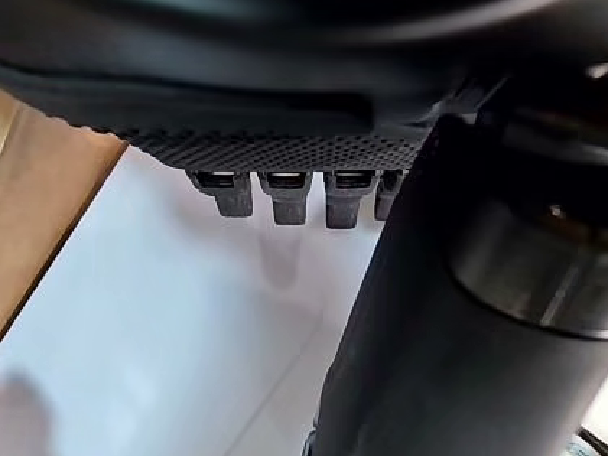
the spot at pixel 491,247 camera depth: 6.0cm.
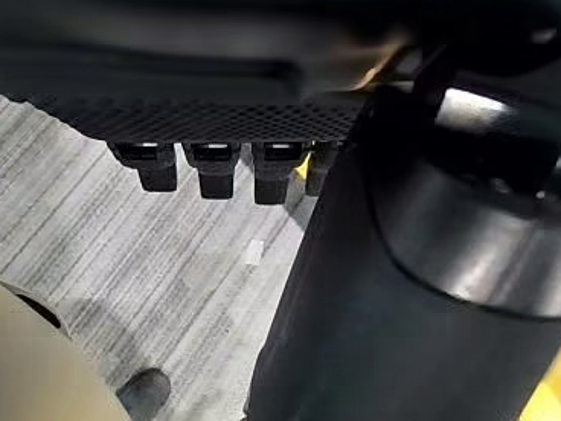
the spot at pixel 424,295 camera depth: 5.6cm.
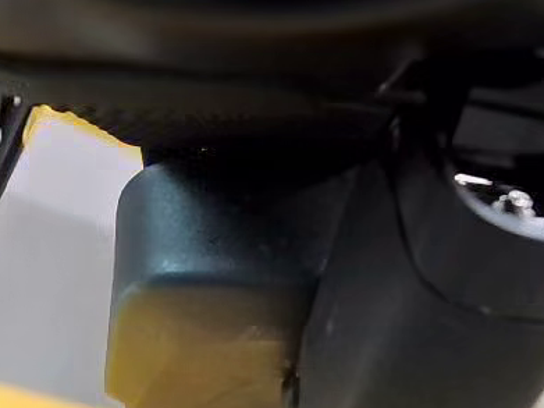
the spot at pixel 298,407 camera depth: 8.2cm.
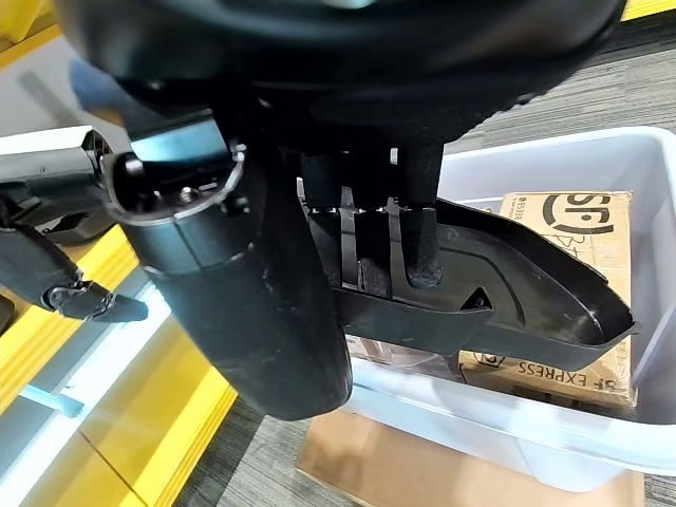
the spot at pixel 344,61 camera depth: 4.5cm.
